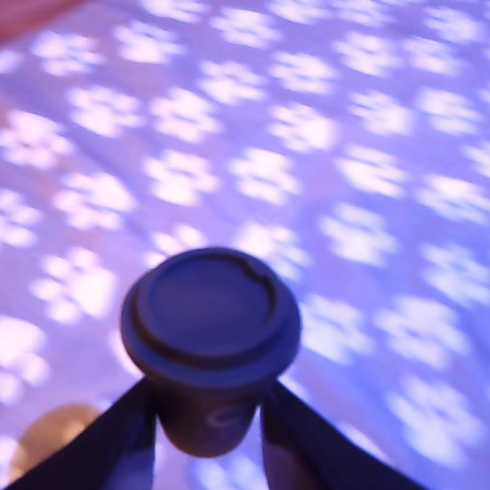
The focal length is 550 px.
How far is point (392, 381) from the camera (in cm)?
22.7
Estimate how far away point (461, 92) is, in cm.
31.8
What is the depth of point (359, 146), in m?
0.287
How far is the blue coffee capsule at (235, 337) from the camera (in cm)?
10.3
